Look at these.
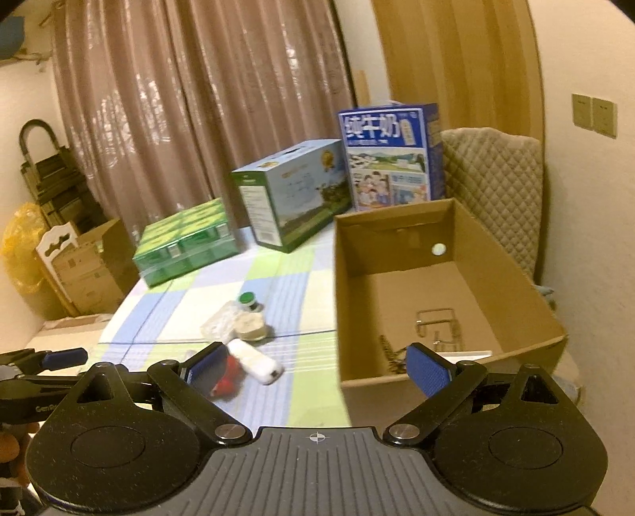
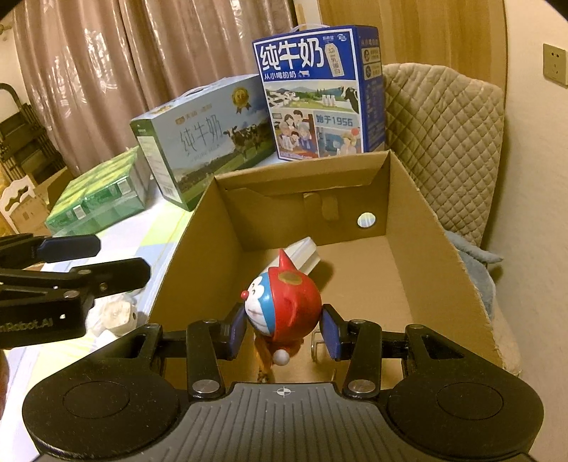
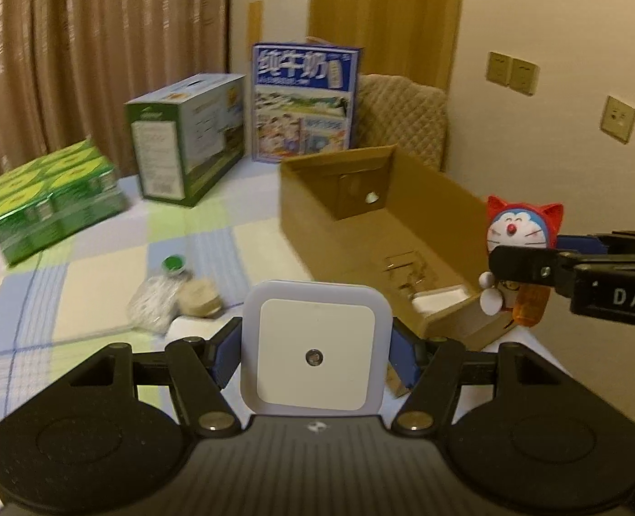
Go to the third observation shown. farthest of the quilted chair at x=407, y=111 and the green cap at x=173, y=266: The quilted chair.
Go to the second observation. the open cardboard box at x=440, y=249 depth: 0.177 m.
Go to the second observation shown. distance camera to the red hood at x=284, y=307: 0.122 m.
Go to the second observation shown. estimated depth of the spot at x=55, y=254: 0.146 m.
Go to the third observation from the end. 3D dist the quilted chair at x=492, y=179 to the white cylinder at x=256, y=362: 0.746 m.
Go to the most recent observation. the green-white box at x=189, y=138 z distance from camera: 0.536 m.
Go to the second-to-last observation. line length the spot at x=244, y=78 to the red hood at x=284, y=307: 0.544 m.
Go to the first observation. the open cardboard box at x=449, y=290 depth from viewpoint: 0.471 m.
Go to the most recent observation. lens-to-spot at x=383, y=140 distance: 0.868 m.
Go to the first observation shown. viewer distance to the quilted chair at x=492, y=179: 0.689 m.
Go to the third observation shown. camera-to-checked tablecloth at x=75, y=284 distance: 0.424 m.
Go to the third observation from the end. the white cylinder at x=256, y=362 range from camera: 0.413 m.
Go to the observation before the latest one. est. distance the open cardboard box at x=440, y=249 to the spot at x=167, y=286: 0.212 m.
